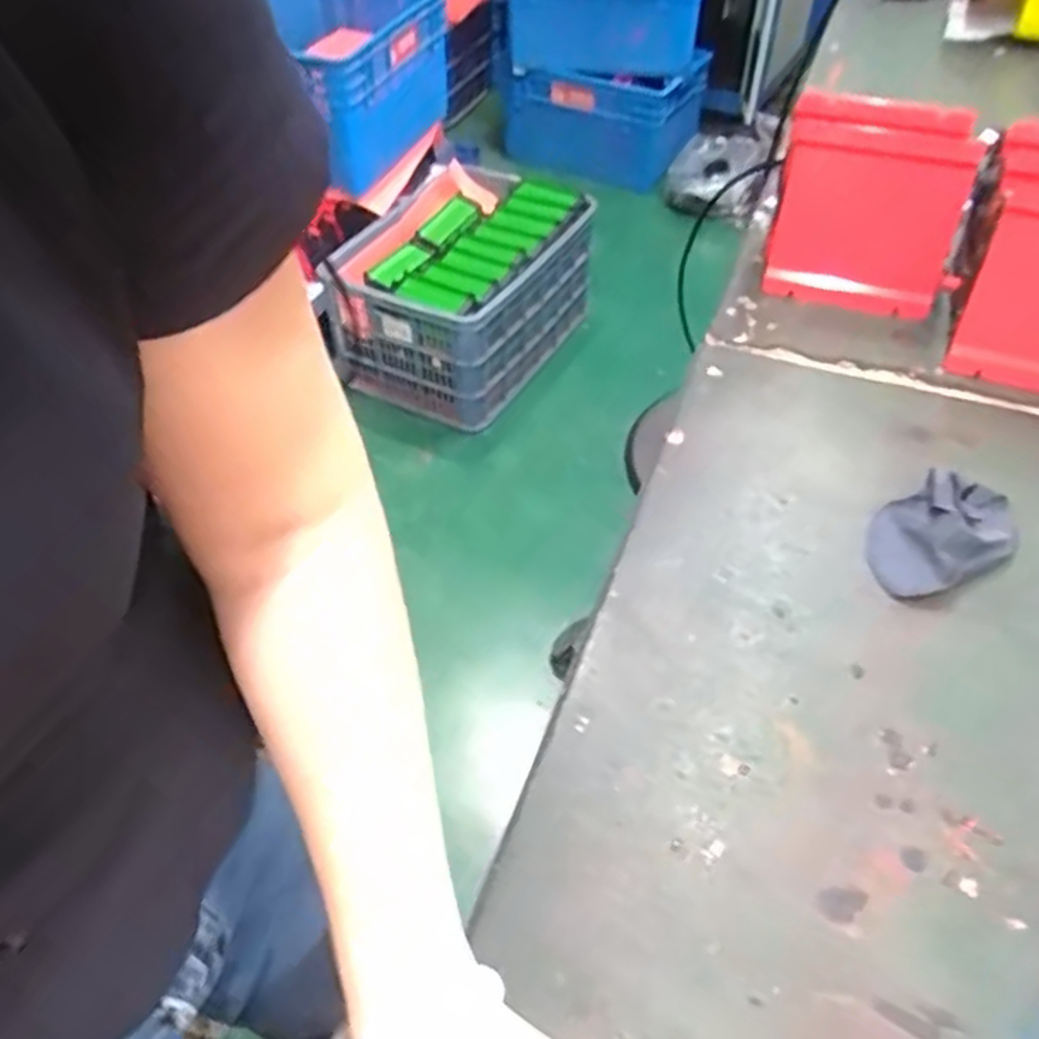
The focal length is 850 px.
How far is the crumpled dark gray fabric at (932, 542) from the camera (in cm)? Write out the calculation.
Opposite edges: (866, 533), (1016, 533)
Physical size ≈ 11.7 cm
Size in pixels = 1016 - 866 = 150 px
Depth = focal length × physical size / size in pixels = 850 × 11.7 / 150 = 66.3 cm
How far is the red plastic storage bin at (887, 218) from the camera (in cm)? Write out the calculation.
Opposite edges: (894, 100), (853, 311)
Physical size ≈ 22.0 cm
Size in pixels = √((894 - 853)² + (311 - 100)²) = 215 px
Depth = focal length × physical size / size in pixels = 850 × 22.0 / 215 = 87.0 cm
